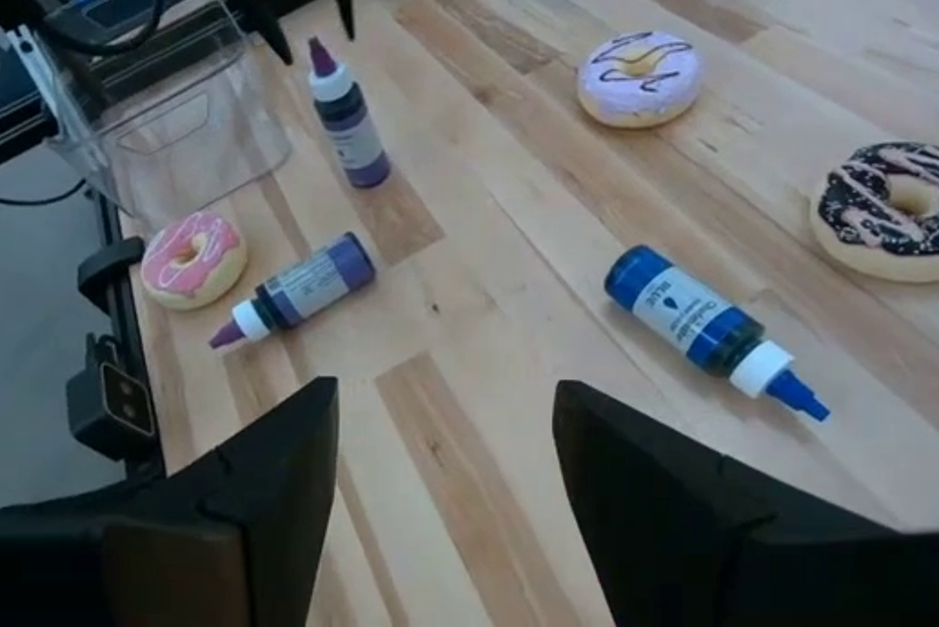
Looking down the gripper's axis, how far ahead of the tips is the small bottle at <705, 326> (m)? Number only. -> 0.173
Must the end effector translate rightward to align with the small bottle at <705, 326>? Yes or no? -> Yes
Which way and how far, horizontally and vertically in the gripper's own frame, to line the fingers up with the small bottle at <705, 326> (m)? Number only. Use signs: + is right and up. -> (0.145, -0.057)
